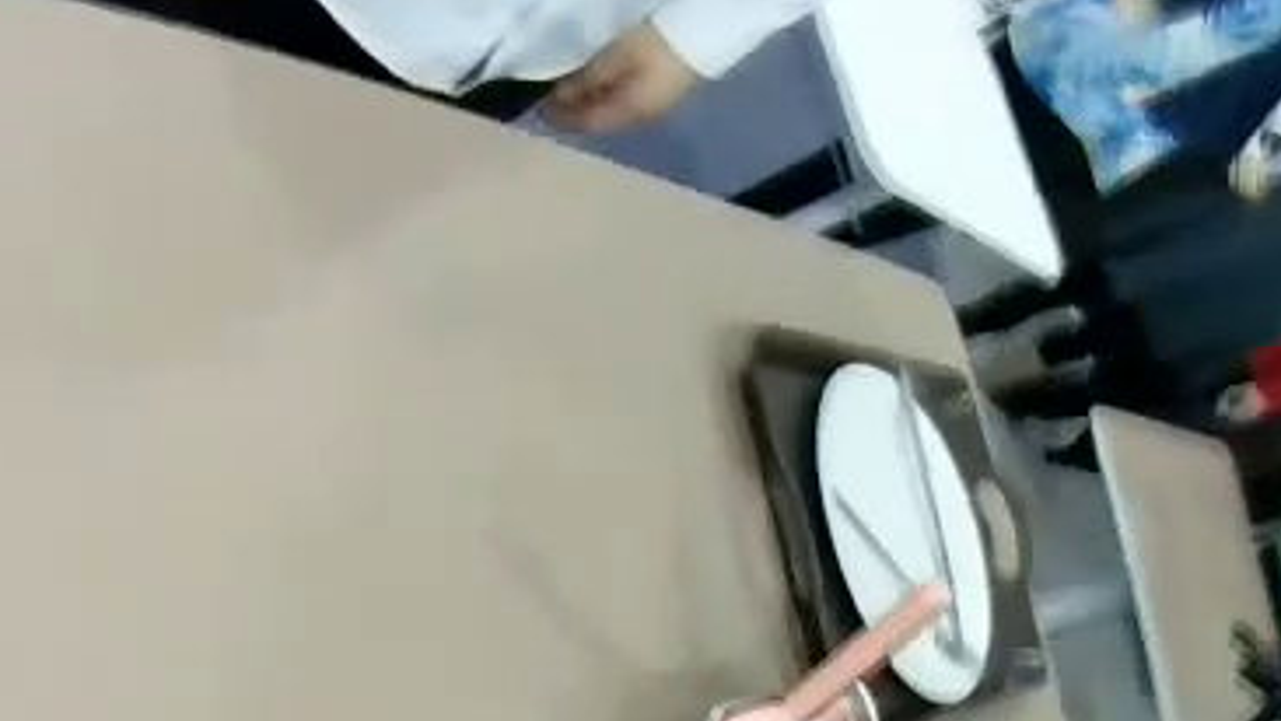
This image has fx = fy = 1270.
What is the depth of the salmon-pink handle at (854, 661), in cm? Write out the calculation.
Actual span: about 10.5 cm
Endpoints: (789, 713), (946, 589)
Apparent span = sqrt((946 - 789)^2 + (713 - 589)^2) = 200 px
Distance = focal length * actual span / apparent span = 1270 * 10.5 / 200 = 66.7 cm
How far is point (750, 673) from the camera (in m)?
0.756
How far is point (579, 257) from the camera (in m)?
0.730
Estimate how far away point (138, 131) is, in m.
0.491
